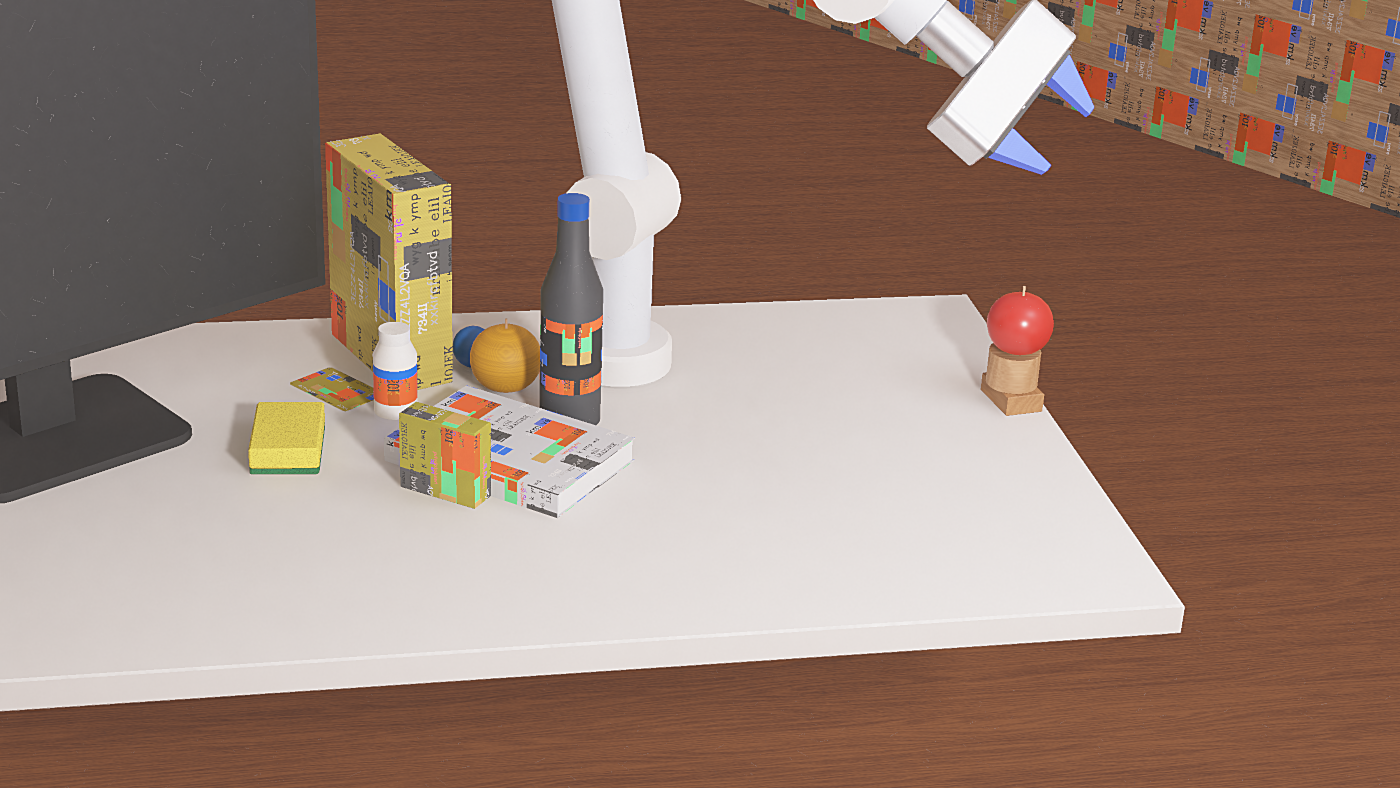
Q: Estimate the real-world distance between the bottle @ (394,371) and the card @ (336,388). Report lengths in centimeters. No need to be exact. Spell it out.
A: ten centimetres
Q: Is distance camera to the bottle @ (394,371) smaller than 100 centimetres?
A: no
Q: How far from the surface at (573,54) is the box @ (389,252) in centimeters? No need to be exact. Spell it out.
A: twenty-six centimetres
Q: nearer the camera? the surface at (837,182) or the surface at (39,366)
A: the surface at (39,366)
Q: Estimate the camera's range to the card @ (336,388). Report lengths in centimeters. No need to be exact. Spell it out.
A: two hundred twenty-three centimetres
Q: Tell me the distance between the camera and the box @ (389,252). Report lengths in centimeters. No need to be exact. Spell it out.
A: two hundred sixteen centimetres
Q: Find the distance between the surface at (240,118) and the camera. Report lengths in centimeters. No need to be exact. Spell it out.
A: two hundred twelve centimetres
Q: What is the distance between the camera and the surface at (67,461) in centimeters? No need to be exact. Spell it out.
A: two hundred five centimetres
